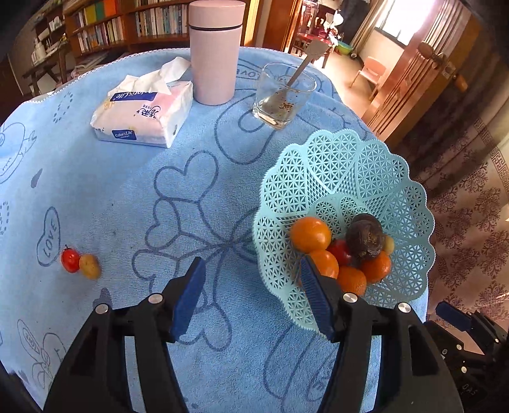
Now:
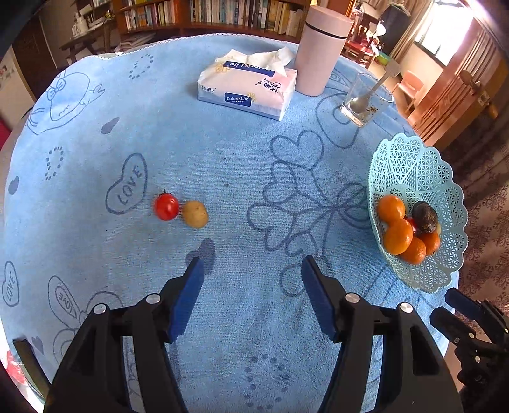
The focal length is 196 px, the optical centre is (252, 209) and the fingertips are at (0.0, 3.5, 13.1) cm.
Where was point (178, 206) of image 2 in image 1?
[79, 259]
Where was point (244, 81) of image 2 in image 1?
[124, 114]
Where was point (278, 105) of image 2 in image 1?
[159, 132]
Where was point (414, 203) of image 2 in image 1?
[354, 216]
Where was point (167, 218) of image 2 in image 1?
[72, 271]
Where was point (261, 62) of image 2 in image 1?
[145, 85]
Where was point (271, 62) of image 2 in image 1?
[153, 83]
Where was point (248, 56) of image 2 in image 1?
[136, 81]
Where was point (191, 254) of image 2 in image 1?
[95, 302]
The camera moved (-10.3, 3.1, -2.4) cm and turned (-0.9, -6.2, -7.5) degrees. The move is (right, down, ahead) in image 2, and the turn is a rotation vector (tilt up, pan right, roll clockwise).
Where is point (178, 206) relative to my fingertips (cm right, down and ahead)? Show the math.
Same point in image 1: (79, 259)
Lens distortion: too large to triangulate
Depth by eye ≈ 18.7 cm
Right of the camera ≈ -7.5 cm
Down from the camera ≈ -0.3 cm
Offset = (right, down, depth) - fingertips = (-7.5, -0.3, 18.7) - (0.0, 3.5, 13.1) = (-7.5, -3.8, 5.6) cm
If I closed now, would that point be between the fingertips? no
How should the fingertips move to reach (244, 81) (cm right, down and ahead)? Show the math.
Same point in image 1: (124, 114)
Lens distortion: too large to triangulate
Depth by eye ≈ 20.9 cm
Right of the camera ≈ -1.1 cm
Down from the camera ≈ -16.3 cm
Offset = (right, down, depth) - fingertips = (-1.1, -16.3, 20.9) - (0.0, 3.5, 13.1) = (-1.1, -19.8, 7.8) cm
If I closed now, would that point be between the fingertips? no
